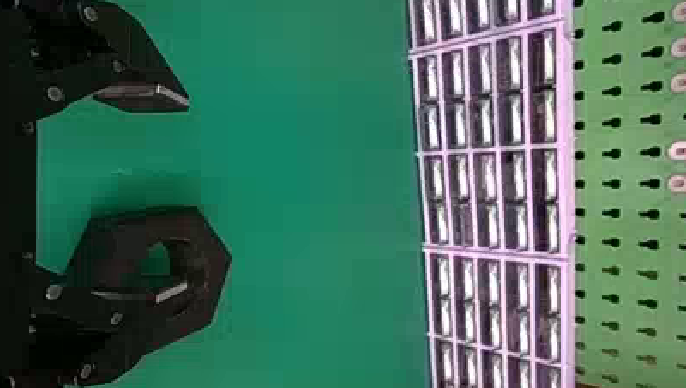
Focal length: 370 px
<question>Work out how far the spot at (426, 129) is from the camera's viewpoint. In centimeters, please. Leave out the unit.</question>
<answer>61.6</answer>
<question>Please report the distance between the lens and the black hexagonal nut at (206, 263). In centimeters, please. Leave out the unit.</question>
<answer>26.1</answer>
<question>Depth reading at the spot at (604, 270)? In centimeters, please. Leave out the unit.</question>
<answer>62.6</answer>
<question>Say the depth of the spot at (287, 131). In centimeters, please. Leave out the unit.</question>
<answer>39.0</answer>
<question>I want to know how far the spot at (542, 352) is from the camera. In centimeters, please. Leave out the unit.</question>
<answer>55.7</answer>
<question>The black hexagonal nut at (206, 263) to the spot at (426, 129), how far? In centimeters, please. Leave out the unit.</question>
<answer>45.3</answer>
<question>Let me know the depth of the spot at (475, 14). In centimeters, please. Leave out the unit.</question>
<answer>55.1</answer>
